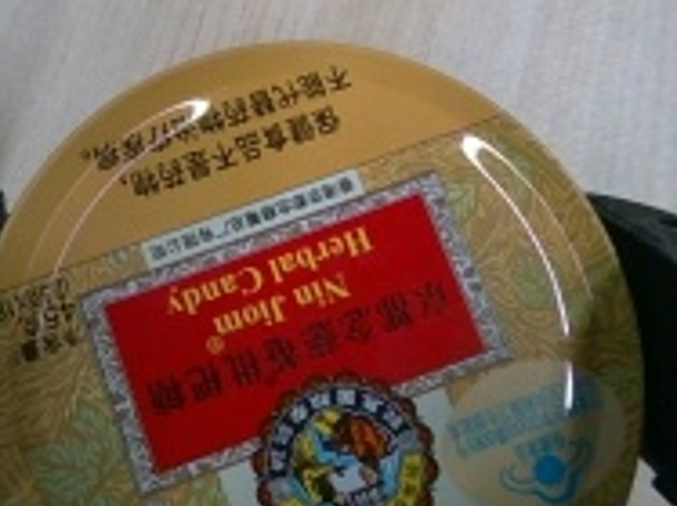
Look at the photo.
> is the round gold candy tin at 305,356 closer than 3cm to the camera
No
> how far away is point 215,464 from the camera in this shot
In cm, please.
7.4cm, roughly.
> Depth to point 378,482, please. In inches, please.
It's roughly 3.0in from the lens.
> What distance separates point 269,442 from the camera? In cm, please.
About 7.5cm.
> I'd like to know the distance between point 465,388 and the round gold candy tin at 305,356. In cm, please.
About 1.6cm, straight-line.
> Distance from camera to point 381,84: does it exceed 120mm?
No
